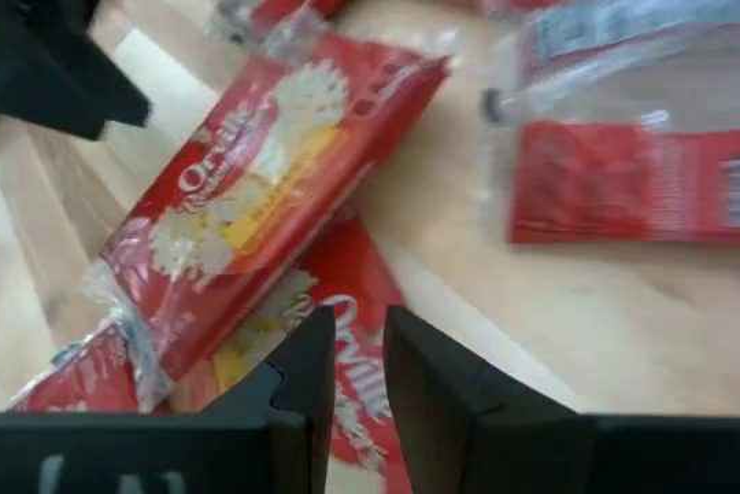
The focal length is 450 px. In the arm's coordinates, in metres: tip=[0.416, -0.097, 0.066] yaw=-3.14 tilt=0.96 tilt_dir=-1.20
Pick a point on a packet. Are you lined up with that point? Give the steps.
Packet: at (618, 104)
Spot straight below the gripper: (432, 380)
Error right in the picture: about 0.083 m
Error up in the picture: about 0.089 m
Picture right, in the arm's axes = (cos(yaw), sin(yaw)) = (cos(-3.14), sin(-3.14)) = (-1.000, -0.002)
Picture up, in the arm's axes = (-sin(yaw), cos(yaw)) = (0.002, -1.000)
Move = error right * picture right + error up * picture up = 0.083 * (-1.000, -0.002) + 0.089 * (0.002, -1.000) = (-0.083, -0.089) m
Goal = tip + move = (0.416, -0.097) + (-0.083, -0.089) = (0.333, -0.186) m
Distance to move = sqrt((-0.083)^2 + (-0.089)^2) = 0.122 m
Lined up (within 0.02 m)? 0.122 >= 0.02, so no
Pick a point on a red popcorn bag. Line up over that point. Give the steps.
Red popcorn bag: at (310, 121)
Spot straight below the gripper: (432, 380)
Error right in the picture: about -0.018 m
Error up in the picture: about 0.081 m
Picture right, in the arm's axes = (cos(yaw), sin(yaw)) = (cos(-3.14), sin(-3.14)) = (-1.000, -0.002)
Picture up, in the arm's axes = (-sin(yaw), cos(yaw)) = (0.002, -1.000)
Move = error right * picture right + error up * picture up = -0.018 * (-1.000, -0.002) + 0.081 * (0.002, -1.000) = (0.018, -0.081) m
Goal = tip + move = (0.416, -0.097) + (0.018, -0.081) = (0.434, -0.178) m
Distance to move = sqrt(0.018^2 + (-0.081)^2) = 0.083 m
Lined up before the move (within 0.02 m)? 0.083 >= 0.02, so no
